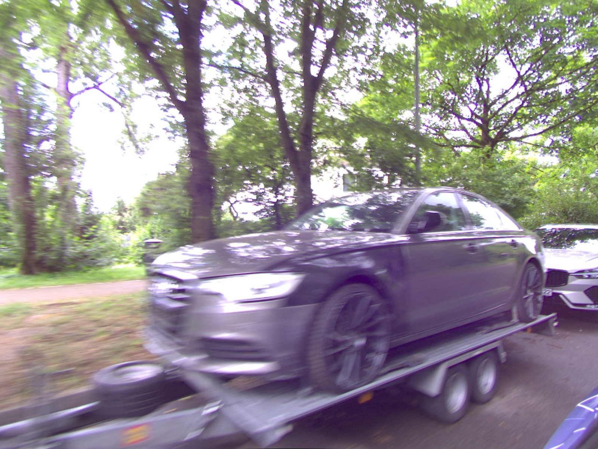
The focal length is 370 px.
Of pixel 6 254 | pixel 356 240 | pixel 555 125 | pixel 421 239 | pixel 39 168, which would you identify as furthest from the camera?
pixel 555 125

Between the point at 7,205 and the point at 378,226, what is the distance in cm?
1150

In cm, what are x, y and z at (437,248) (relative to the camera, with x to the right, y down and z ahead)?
(108, 18, 291)

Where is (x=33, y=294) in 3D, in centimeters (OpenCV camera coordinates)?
(-534, 136, 739)

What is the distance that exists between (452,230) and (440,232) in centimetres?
26

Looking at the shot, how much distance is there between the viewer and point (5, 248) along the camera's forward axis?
387 inches

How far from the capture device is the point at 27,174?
10.0 metres

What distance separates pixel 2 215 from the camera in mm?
10349

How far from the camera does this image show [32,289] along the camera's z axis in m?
7.97

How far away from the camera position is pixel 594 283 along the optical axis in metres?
5.89

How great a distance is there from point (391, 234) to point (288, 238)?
2.46 ft

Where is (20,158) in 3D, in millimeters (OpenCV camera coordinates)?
(-7636, -1756, 10018)

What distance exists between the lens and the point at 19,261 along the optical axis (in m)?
10.0

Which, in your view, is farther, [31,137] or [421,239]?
[31,137]

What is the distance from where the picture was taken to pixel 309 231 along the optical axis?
275 centimetres

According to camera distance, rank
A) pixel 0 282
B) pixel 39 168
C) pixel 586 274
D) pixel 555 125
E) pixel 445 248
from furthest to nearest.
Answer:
1. pixel 555 125
2. pixel 39 168
3. pixel 0 282
4. pixel 586 274
5. pixel 445 248

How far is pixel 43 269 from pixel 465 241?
1109 centimetres

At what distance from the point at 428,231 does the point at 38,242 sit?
10759mm

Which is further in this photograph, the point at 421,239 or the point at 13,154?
the point at 13,154

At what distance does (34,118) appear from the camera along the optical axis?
10.3m

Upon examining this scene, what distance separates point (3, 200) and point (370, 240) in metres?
11.8

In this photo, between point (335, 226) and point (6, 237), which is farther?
point (6, 237)

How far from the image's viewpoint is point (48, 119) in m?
10.3
